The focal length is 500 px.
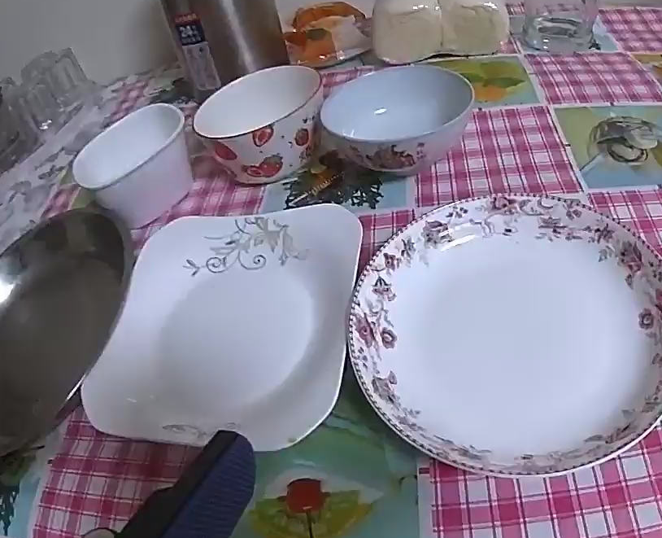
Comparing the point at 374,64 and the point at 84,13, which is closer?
the point at 374,64

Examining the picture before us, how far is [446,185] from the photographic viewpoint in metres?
0.359

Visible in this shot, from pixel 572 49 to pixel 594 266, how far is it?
1.091ft

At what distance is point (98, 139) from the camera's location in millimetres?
437

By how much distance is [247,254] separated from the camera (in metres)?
0.346

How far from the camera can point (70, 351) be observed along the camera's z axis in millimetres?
346

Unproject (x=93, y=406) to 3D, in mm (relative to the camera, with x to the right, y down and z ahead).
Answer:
(-145, 77, 266)

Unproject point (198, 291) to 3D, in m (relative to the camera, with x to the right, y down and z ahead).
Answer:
(-0.093, 0.015, 0.339)

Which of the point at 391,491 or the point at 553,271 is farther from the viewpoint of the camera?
the point at 553,271

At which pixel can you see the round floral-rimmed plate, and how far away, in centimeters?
(519, 338), 25.4 centimeters

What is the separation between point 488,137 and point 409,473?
0.911 ft

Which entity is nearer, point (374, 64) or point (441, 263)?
point (441, 263)

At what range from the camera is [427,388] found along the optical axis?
0.813 ft

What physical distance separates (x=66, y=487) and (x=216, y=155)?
26.4cm

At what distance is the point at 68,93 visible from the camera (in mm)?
652

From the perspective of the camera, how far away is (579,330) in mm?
247

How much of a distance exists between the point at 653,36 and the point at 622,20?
5.4 cm

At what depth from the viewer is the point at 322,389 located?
0.796 ft

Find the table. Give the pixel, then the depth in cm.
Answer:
(530, 529), 18.8 cm
